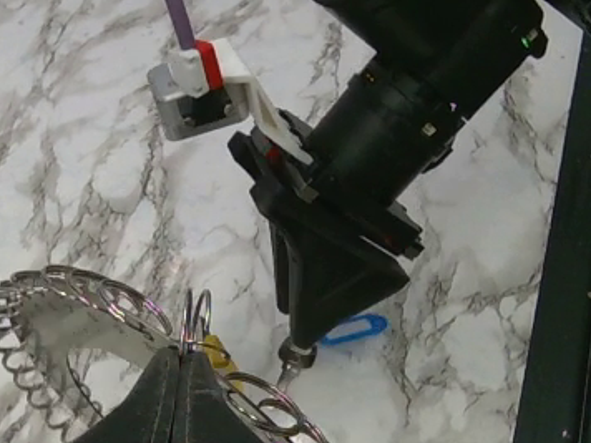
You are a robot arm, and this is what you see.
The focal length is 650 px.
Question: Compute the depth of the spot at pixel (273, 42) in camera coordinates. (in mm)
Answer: 628

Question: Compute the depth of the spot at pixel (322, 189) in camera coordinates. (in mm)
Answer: 307

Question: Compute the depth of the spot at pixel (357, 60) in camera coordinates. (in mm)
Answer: 603

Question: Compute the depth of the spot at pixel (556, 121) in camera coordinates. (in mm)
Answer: 544

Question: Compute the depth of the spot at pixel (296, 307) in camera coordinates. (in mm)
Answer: 363

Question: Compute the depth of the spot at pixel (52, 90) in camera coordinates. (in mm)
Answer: 612

